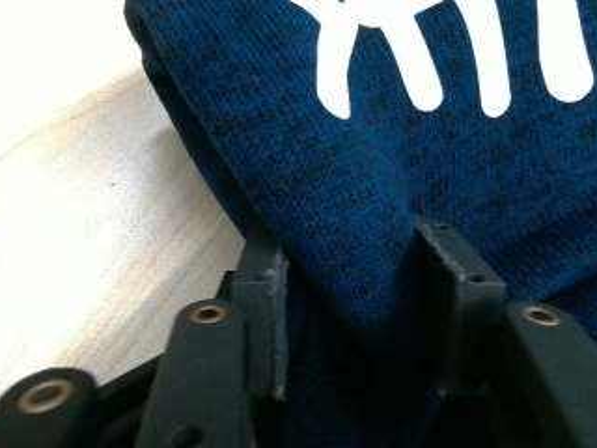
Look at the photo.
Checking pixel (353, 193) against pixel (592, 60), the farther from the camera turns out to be pixel (592, 60).
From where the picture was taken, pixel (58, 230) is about ten centimetres away.
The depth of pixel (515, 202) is eleven centimetres.
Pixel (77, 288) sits ten centimetres from the camera.
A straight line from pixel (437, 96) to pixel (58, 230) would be ten centimetres long.
